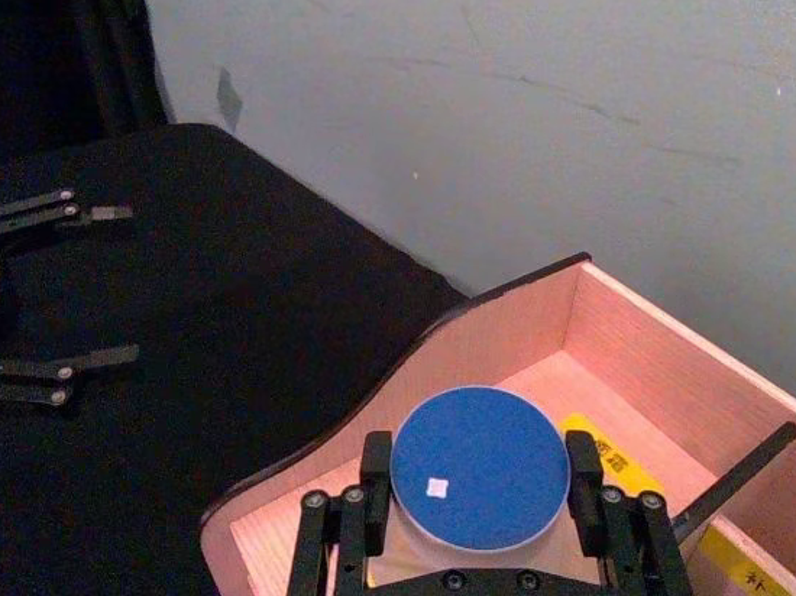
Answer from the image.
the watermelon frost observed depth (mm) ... 145
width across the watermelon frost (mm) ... 46
